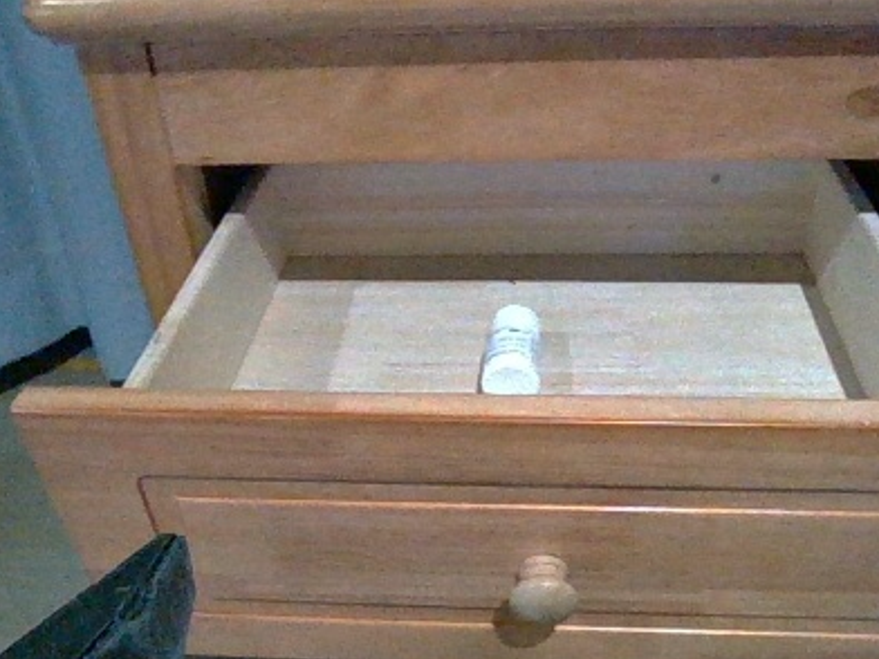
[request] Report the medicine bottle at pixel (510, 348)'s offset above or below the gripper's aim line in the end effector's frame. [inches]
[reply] down: 4.9
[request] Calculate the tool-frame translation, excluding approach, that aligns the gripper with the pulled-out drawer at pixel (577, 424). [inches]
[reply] right: 1.1, down: 3.2
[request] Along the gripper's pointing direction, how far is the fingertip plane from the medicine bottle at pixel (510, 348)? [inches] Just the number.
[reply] 11.7
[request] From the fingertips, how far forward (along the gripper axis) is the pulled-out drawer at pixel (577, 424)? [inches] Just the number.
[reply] 6.3
